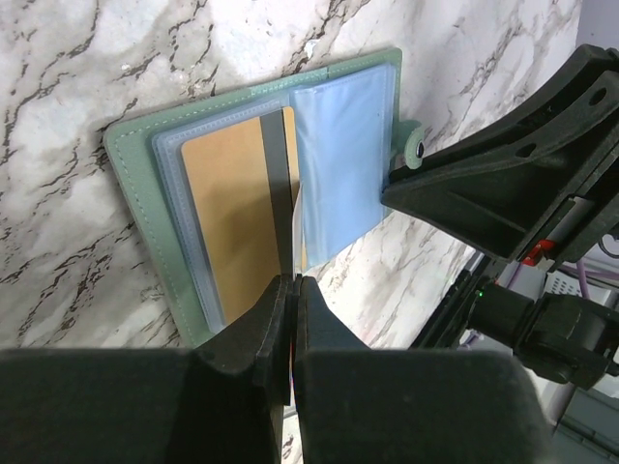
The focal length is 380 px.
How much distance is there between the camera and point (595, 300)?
0.69 metres

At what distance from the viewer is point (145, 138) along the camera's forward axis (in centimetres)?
12.7

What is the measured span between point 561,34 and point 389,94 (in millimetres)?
314

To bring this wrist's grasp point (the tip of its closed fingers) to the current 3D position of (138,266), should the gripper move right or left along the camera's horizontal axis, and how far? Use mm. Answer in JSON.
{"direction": "left", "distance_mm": 60}

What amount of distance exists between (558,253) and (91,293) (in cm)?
21.6

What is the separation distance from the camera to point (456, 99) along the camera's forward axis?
0.28 m

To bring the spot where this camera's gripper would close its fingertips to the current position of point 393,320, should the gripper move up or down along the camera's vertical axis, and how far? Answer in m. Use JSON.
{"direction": "down", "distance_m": 0.055}

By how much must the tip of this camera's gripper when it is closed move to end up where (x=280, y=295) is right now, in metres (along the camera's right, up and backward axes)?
(-0.003, 0.000, 0.027)

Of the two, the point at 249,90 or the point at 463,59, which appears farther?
the point at 463,59

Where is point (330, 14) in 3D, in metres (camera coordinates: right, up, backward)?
(0.008, 0.100, -0.168)

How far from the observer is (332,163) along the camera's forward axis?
188mm

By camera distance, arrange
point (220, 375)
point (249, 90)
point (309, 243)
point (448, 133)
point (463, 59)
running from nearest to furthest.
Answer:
point (220, 375)
point (249, 90)
point (309, 243)
point (463, 59)
point (448, 133)

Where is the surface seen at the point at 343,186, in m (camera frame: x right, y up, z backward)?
(0.016, 0.027, -0.201)

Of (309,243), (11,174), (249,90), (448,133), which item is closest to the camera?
(11,174)

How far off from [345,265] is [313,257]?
5.0 cm

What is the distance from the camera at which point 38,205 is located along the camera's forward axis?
114 mm

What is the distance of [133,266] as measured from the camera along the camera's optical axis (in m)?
0.14

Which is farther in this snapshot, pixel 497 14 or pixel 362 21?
pixel 497 14

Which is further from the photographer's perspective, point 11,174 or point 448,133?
point 448,133

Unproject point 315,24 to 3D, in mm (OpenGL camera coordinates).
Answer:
(1, 93, -164)

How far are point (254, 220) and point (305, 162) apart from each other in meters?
0.04

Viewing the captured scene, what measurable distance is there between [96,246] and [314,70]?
0.385 feet

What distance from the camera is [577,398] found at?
6.212 feet

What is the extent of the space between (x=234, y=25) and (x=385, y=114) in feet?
0.32

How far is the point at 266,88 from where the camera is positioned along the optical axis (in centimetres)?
15.4

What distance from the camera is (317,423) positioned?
0.03m

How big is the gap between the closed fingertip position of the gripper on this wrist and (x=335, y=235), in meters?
0.07
